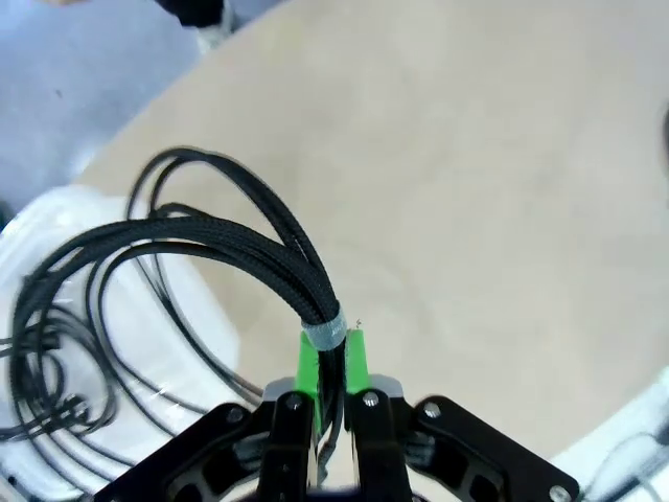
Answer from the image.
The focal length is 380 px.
Measured from the camera, the closer of the point at (512, 409) and the point at (47, 180) is the point at (512, 409).
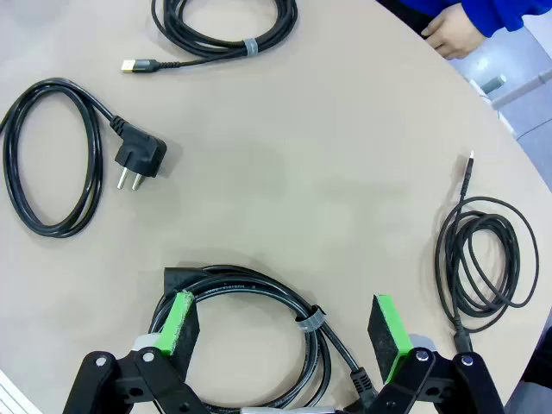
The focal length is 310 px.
Measured from the camera, the closer of the point at (448, 398) and the point at (141, 283) is the point at (448, 398).
